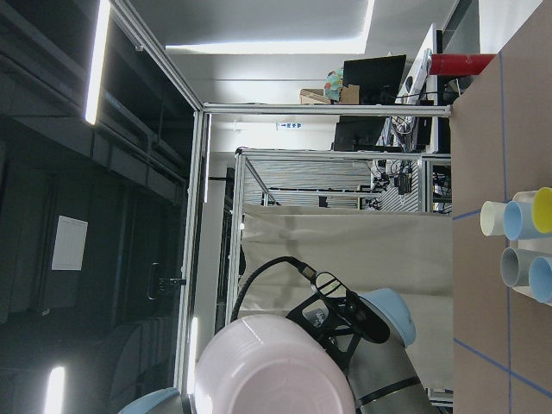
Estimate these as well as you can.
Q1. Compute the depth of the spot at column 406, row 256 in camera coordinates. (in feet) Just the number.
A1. 6.2

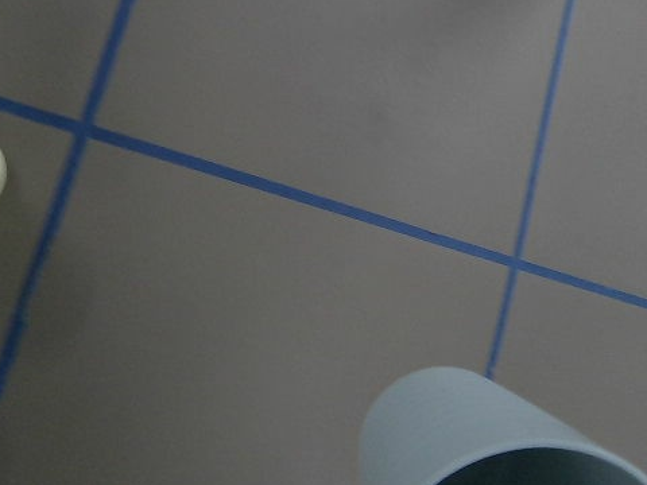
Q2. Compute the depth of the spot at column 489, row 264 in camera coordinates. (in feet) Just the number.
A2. 1.9

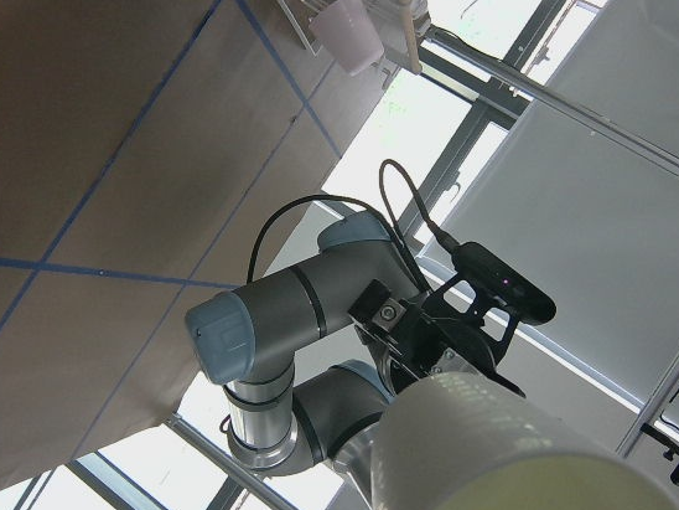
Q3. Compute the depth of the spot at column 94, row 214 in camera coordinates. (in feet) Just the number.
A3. 2.3

